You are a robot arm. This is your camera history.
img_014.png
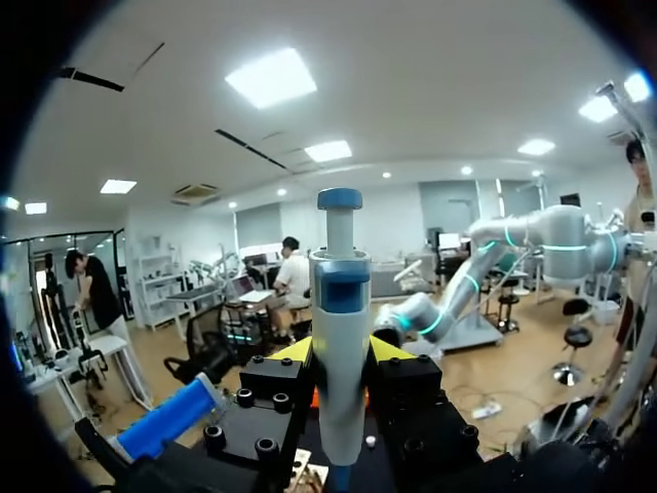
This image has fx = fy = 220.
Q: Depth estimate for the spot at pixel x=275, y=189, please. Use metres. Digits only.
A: 4.38
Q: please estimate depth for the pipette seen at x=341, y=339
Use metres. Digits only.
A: 0.08
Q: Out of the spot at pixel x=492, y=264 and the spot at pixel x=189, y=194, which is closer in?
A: spot at pixel x=492, y=264
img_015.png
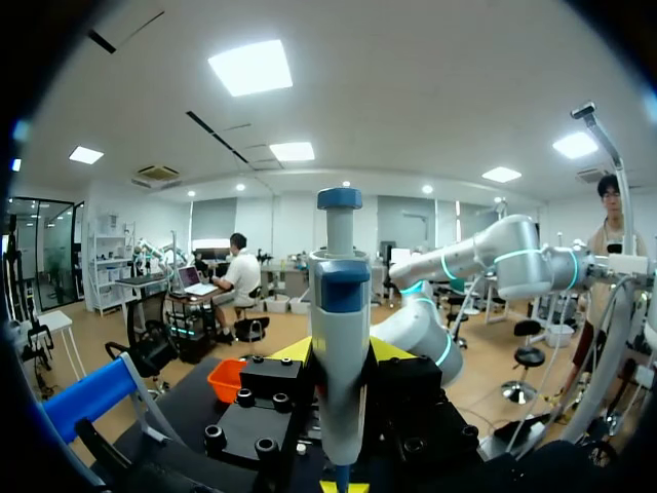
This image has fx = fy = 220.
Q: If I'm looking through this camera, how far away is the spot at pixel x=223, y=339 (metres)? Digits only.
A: 2.35
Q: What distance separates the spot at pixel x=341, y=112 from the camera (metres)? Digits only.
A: 1.97
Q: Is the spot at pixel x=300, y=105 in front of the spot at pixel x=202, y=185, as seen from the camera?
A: yes
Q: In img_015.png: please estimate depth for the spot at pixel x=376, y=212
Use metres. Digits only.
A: 5.44
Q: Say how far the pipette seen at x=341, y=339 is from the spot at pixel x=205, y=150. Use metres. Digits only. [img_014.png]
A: 3.02
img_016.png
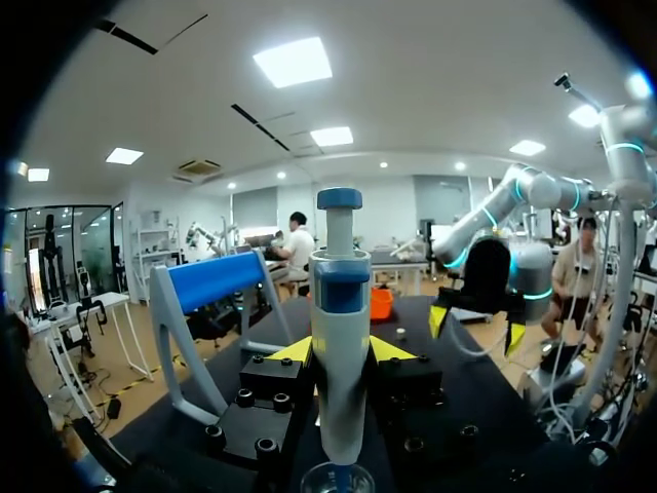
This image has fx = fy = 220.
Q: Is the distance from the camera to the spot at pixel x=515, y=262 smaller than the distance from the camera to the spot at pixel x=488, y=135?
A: yes
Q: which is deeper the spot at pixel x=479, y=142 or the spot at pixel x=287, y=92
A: spot at pixel x=479, y=142
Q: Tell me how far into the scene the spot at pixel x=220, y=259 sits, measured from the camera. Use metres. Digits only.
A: 0.35
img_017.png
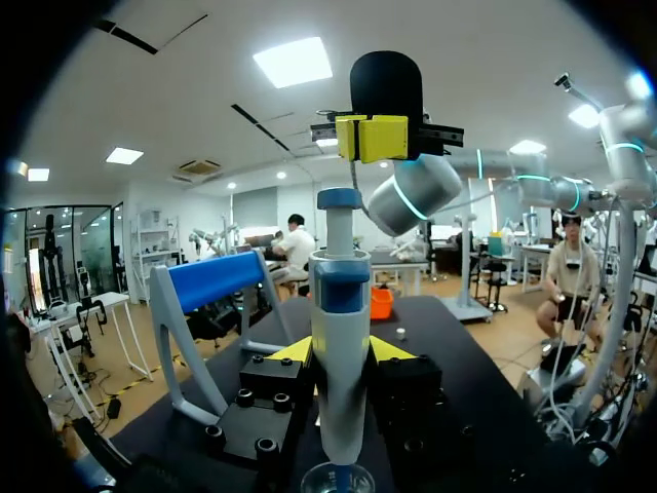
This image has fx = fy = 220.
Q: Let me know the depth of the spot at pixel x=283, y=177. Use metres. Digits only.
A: 4.93
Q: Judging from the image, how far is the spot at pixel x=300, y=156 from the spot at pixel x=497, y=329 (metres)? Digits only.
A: 4.29
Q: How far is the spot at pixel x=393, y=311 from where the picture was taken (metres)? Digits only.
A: 0.78
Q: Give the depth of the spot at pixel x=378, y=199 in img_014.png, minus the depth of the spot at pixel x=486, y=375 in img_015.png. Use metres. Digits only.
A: 3.50
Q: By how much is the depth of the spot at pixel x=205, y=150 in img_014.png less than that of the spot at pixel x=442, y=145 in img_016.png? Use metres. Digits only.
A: 1.21
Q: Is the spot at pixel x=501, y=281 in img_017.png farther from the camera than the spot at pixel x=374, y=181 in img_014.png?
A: no
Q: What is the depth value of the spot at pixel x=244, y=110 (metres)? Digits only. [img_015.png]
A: 1.75
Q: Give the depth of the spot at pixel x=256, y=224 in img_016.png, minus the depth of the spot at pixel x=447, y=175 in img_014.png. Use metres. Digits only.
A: 1.59
